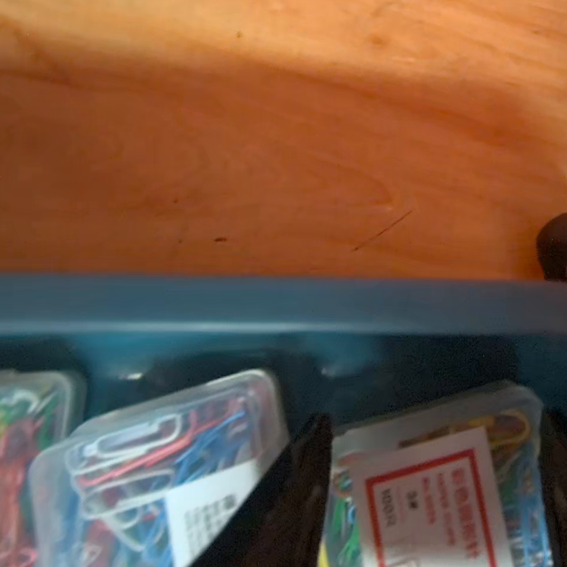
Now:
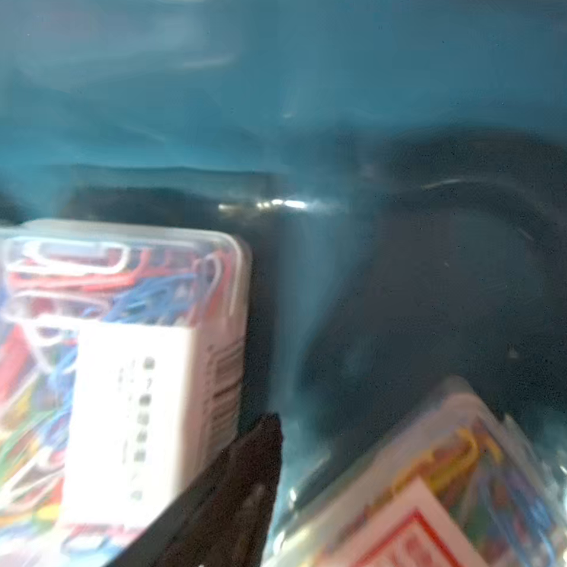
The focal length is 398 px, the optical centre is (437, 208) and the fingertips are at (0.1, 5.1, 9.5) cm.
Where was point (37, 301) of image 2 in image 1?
[108, 492]
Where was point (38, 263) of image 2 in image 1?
[101, 458]
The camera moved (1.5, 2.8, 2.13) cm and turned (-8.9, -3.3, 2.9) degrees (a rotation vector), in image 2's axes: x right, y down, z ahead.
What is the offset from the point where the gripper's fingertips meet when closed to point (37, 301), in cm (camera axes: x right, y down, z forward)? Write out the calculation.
Match in image 1: (108, 492)
Lens distortion: small
With the camera's turn undone = (108, 492) rotated by (8.9, 3.3, -2.9) degrees = (183, 411)
Shift in x = 183 - 37 = 146 px
Pixels from centre = 183 - 437 = -254 px
Depth = (focal length * move right - pixels from centre * move ahead) / shift = (398 * 1.5 - (-254) * 2.13) / 146 = (597 - (-541.02)) / 146 = 1138.02 / 146 = 7.8 cm
Right of the camera = (x - centre x) * depth / focal length = (37 - 437) * 7.8 / 398 = -7.8 cm
Down from the camera = (y - centre y) * depth / focal length = (301 - 208) * 7.8 / 398 = 1.8 cm
Offset = (right, down, depth) - fingertips = (-7.8, 1.8, 7.8) - (0.1, 5.1, 9.5) = (-7.9, -3.3, -1.7) cm
Between the fingers? no
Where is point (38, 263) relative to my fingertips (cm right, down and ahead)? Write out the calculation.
Match in image 1: (101, 458)
Lens distortion: small
With the camera's turn undone = (101, 458) rotated by (8.9, 3.3, -2.9) degrees = (172, 384)
Shift in x = 172 - 38 = 134 px
Pixels from centre = 172 - 437 = -265 px
Depth = (focal length * move right - pixels from centre * move ahead) / shift = (398 * 1.5 - (-265) * 2.13) / 134 = (597 - (-564.45)) / 134 = 1161.45 / 134 = 8.7 cm
Right of the camera = (x - centre x) * depth / focal length = (38 - 437) * 8.7 / 398 = -8.7 cm
Down from the camera = (y - centre y) * depth / focal length = (263 - 208) * 8.7 / 398 = 1.2 cm
Offset = (right, down, depth) - fingertips = (-8.7, 1.2, 8.7) - (0.1, 5.1, 9.5) = (-8.8, -3.9, -0.8) cm
Between the fingers? no
